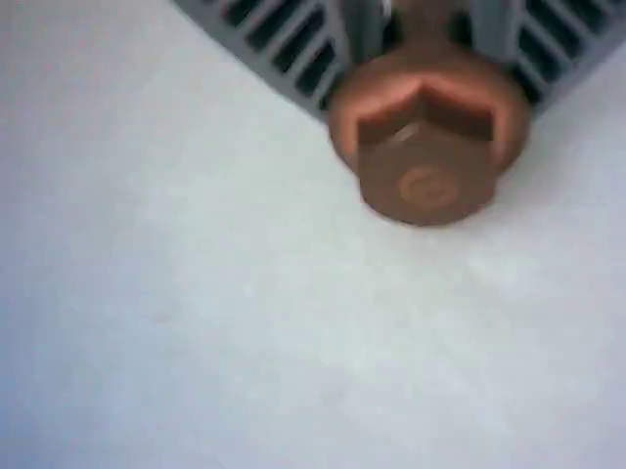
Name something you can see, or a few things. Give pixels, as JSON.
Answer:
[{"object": "copper bolt", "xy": [425, 147]}]

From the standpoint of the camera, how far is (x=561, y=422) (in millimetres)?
186
